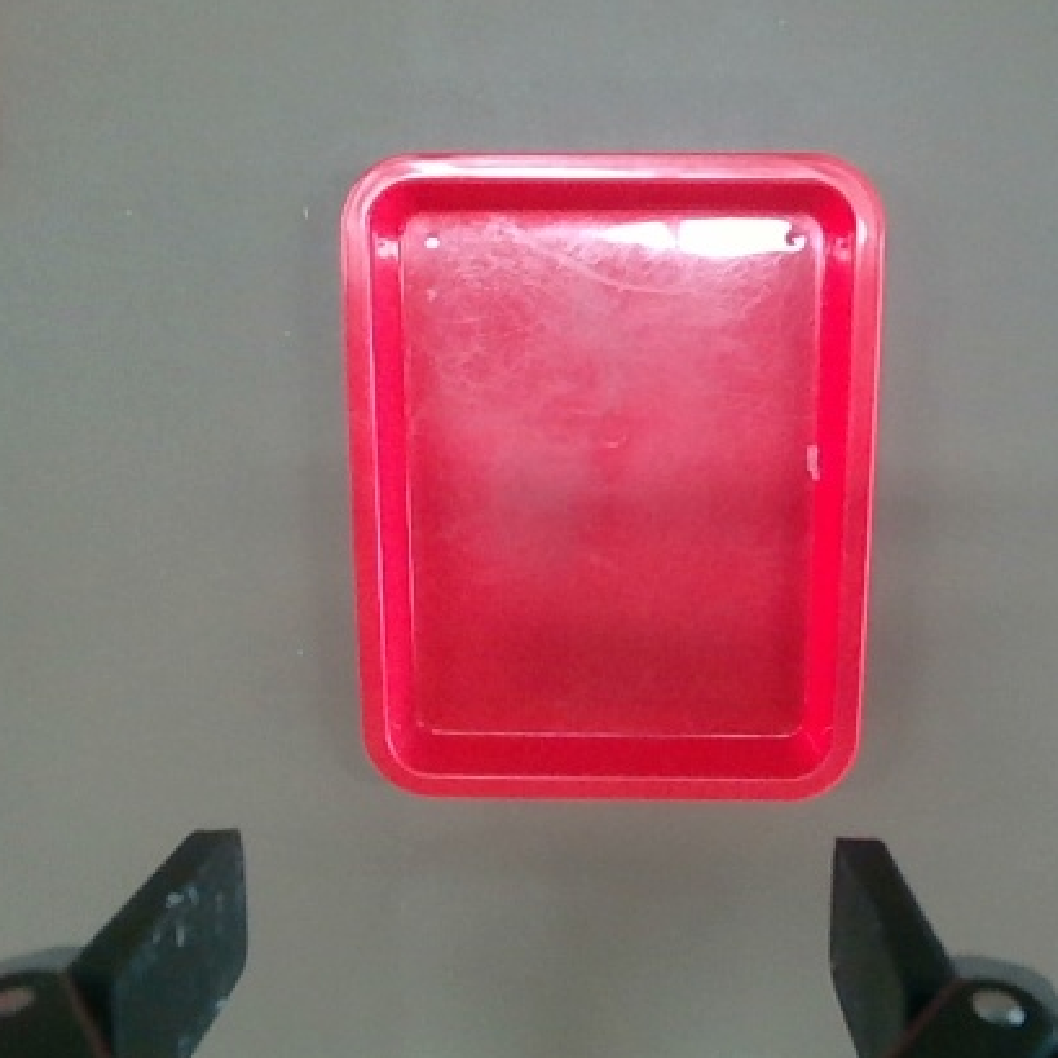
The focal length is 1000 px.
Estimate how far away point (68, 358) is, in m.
0.534
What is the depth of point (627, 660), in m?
0.558
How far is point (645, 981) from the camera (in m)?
0.596
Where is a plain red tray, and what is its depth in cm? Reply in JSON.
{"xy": [616, 350], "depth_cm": 52.7}
